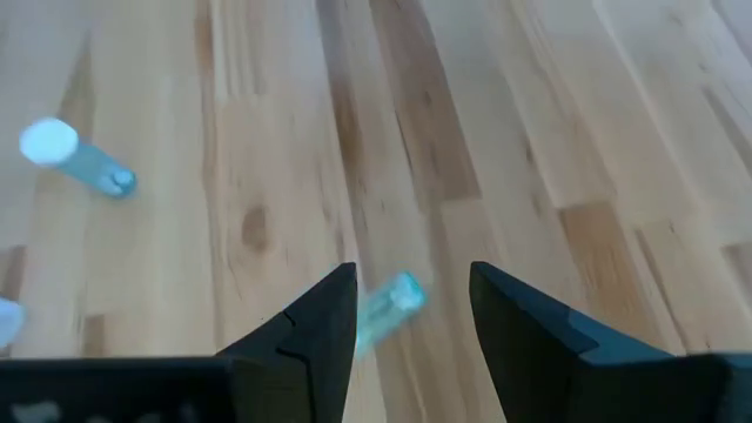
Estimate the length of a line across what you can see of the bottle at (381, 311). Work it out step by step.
True span ≈ 2.5 cm
Edges: (367, 295), (395, 328)
Span in pixels = √((395 − 367)² + (328 − 295)²) = 43 px
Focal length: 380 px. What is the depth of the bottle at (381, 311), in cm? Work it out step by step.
Distance = focal length × true span ÷ span in pixels = 380 × 2.5 ÷ 43 = 22.1 cm
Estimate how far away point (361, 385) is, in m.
0.217
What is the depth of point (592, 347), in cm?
6.0
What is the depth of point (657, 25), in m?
0.297
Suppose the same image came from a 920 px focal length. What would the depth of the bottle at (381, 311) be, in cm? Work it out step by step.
Distance = focal length × true span ÷ span in pixels = 920 × 2.5 ÷ 43 = 53.5 cm
